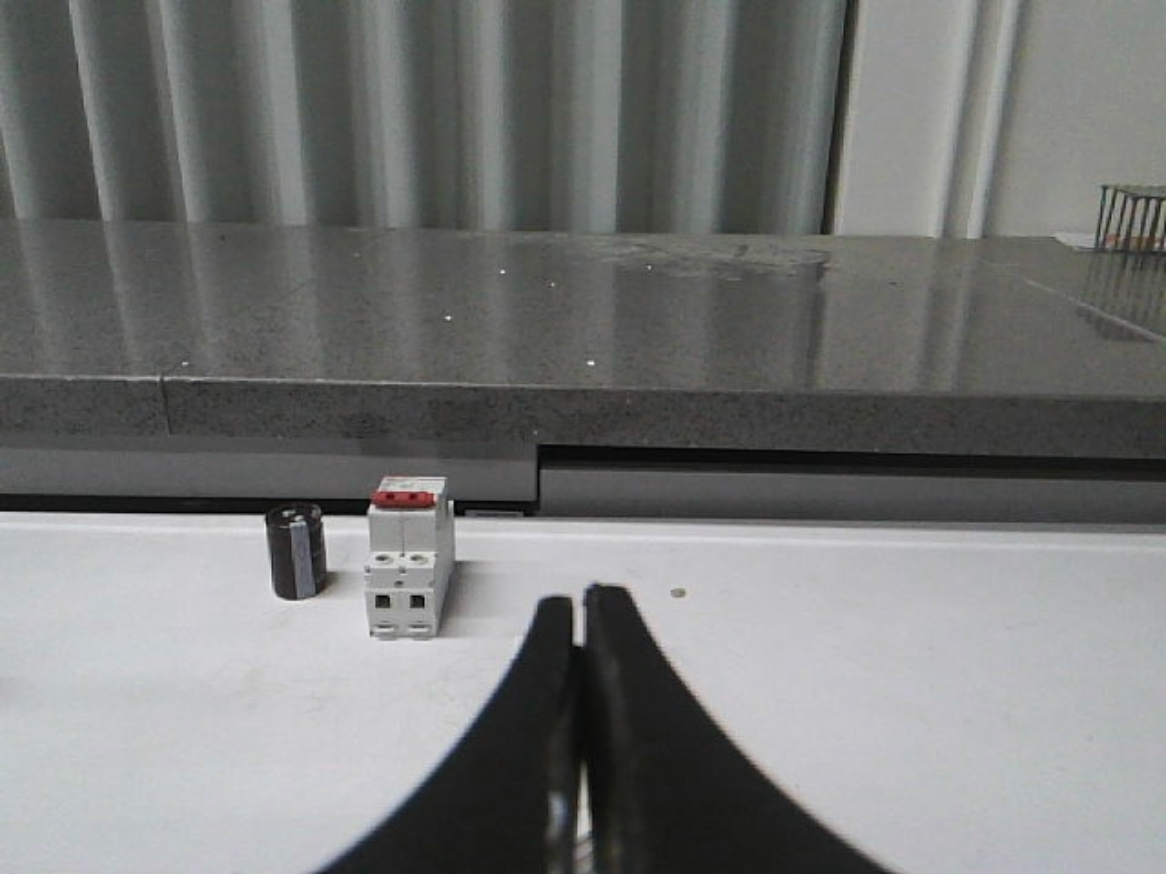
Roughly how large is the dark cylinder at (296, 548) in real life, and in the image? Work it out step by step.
Physical size ~ 5.1 cm
Edge pixels: (292, 503), (301, 597)
Apparent size = sqrt((301 - 292)**2 + (597 - 503)**2) = 94 px
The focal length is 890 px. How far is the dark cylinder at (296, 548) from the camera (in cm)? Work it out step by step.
Distance = focal length * physical size / apparent size = 890 * 5.1 / 94 = 48.3 cm
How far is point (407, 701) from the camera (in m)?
0.413
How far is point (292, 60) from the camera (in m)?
1.045
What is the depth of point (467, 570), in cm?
51.7
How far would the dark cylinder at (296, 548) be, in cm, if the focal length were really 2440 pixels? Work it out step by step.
Distance = focal length * physical size / apparent size = 2440 * 5.1 / 94 = 132.4 cm
